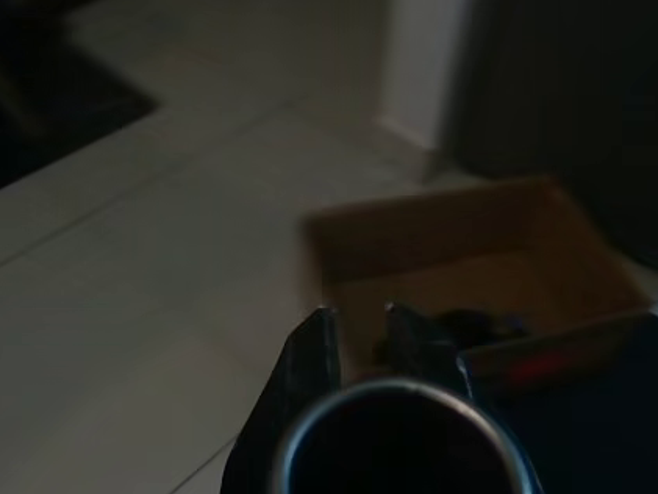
Pixel <330, 239> has a depth from the camera of 1013 mm.
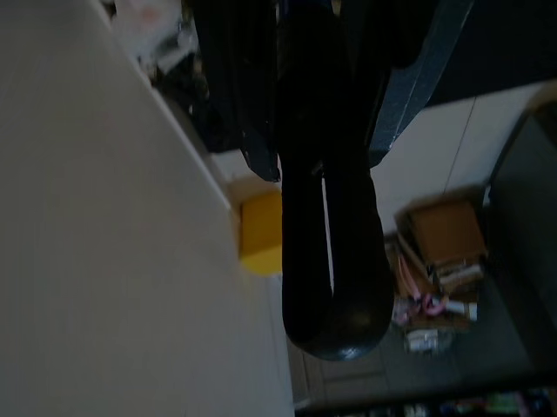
Pixel <165, 150> has a depth from the camera of 894 mm.
